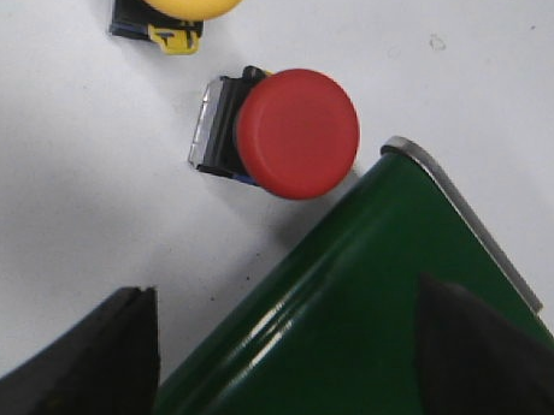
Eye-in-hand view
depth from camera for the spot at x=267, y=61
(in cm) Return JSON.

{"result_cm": 24.2}

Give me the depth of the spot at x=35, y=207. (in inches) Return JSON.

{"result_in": 8.6}

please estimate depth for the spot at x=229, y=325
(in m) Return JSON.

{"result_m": 0.186}

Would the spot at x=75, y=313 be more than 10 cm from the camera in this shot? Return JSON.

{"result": true}

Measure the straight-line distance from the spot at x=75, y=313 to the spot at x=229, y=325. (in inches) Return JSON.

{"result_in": 2.9}

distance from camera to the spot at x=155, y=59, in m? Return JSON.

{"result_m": 0.226}

